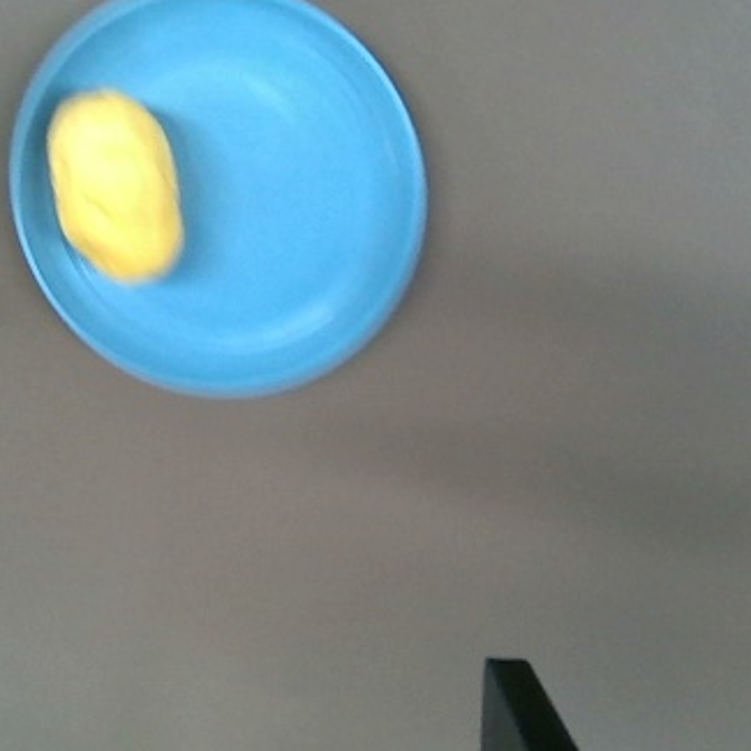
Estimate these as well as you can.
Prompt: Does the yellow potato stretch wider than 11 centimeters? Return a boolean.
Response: false

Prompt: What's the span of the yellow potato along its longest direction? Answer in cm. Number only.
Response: 8.9

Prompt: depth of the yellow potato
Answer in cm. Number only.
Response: 39.4

